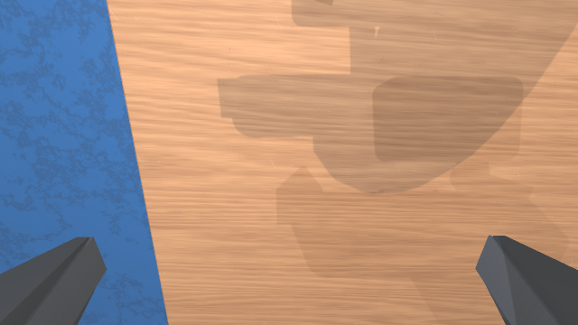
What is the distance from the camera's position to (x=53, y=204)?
116.5cm

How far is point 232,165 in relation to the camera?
0.40 meters

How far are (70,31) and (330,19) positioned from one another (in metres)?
0.88

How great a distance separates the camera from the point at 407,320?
0.57 m

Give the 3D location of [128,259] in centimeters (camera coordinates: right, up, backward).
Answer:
(-65.4, -39.6, -131.3)

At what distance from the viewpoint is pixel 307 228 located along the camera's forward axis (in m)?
0.46

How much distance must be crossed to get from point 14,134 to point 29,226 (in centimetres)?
39.1

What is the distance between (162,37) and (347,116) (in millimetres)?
217

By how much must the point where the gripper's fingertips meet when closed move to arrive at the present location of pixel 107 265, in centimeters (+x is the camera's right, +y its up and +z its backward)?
(-75.0, -40.2, -123.9)

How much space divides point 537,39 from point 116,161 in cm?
113.8

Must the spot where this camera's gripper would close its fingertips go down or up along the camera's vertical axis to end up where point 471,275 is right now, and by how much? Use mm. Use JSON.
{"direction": "down", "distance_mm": 160}

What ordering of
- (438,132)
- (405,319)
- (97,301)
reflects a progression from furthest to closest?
1. (97,301)
2. (405,319)
3. (438,132)

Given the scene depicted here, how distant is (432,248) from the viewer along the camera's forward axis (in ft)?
1.61

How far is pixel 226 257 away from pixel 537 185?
449mm

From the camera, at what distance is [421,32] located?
0.34 metres

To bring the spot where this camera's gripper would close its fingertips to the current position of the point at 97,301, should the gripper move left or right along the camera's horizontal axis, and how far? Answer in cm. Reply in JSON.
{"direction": "left", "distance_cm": 85.0}

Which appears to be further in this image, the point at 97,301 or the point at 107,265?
the point at 97,301

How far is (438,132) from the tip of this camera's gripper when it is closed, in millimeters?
361

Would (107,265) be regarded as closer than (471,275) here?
No

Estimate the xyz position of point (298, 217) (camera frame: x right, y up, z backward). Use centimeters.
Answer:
(1.3, -7.6, -44.9)

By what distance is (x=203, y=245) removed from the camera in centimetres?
46.8

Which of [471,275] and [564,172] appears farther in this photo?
[471,275]

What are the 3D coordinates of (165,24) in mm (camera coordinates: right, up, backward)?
(-123, 138, -322)

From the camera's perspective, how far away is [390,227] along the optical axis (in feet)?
1.53

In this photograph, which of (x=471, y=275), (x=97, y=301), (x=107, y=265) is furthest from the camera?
(x=97, y=301)

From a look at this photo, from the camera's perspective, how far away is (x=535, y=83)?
0.37 m

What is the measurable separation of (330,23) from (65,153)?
42.62 inches
